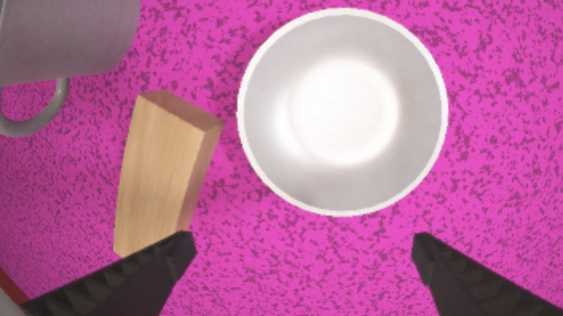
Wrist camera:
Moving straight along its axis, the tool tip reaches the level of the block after 4.0 cm.
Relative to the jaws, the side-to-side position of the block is 7.6 cm to the left.
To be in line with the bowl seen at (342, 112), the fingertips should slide 1.7 cm to the right.
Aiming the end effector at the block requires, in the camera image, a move up.
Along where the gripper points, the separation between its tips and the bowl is 6.1 cm.
